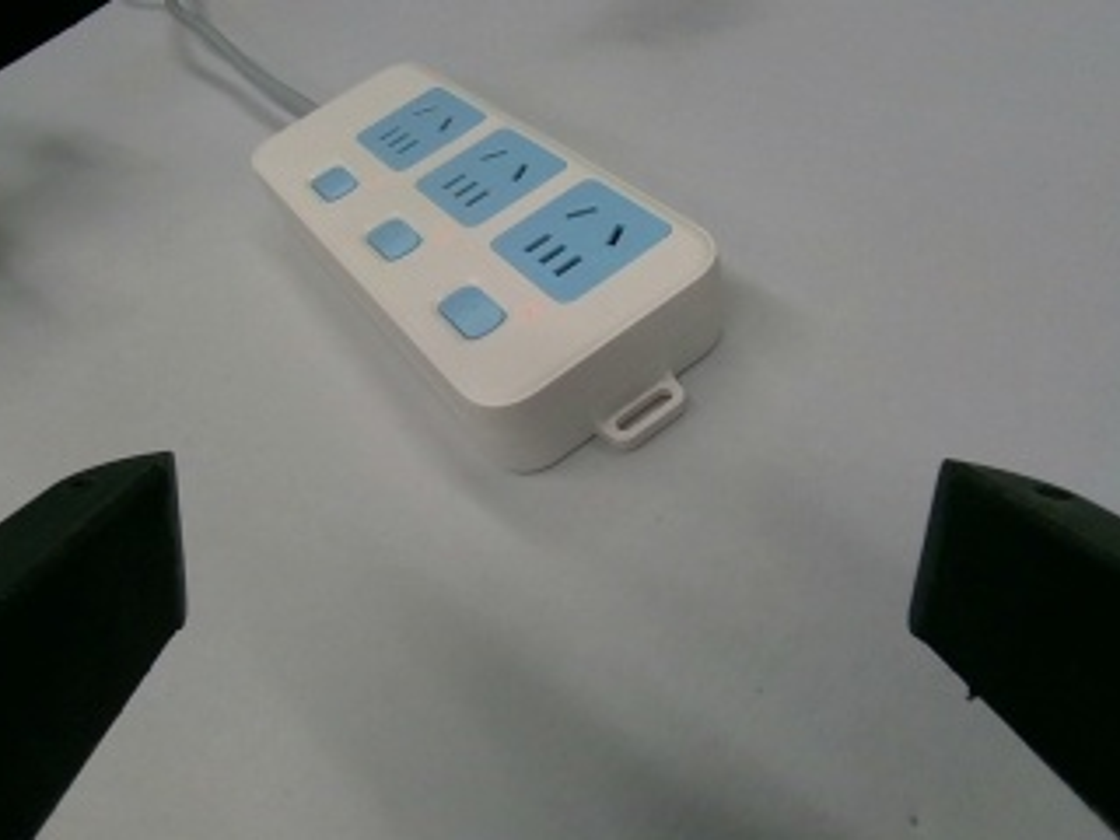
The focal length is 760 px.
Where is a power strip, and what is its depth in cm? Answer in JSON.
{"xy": [533, 278], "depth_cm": 18.5}
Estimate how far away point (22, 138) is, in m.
0.418
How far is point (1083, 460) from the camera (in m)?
0.150
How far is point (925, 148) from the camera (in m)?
0.213
